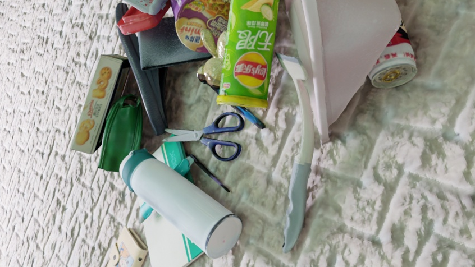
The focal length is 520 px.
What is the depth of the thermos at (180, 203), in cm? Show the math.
Edge pixels: (126, 155), (234, 245)
Actual size across the line of sight ≈ 20.9 cm
Size in pixels = √((234 - 126)² + (245 - 155)²) = 141 px
Distance = focal length × actual size / size in pixels = 520 × 20.9 / 141 = 77.1 cm
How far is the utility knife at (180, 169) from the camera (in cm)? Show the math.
Edge pixels: (194, 161), (139, 220)
Actual size across the line of sight ≈ 13.2 cm
Size in pixels = √((194 - 139)² + (220 - 161)²) = 81 px
Distance = focal length × actual size / size in pixels = 520 × 13.2 / 81 = 84.7 cm
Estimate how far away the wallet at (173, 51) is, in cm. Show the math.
Edge pixels: (141, 68), (211, 55)
Actual size across the line of sight ≈ 12.1 cm
Size in pixels = √((211 - 141)² + (68 - 55)²) = 71 px
Distance = focal length × actual size / size in pixels = 520 × 12.1 / 71 = 88.6 cm
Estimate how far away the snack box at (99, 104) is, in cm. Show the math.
Edge pixels: (117, 54), (84, 153)
Actual size across the line of sight ≈ 20.1 cm
Size in pixels = √((117 - 84)² + (153 - 54)²) = 104 px
Distance = focal length × actual size / size in pixels = 520 × 20.1 / 104 = 100.5 cm
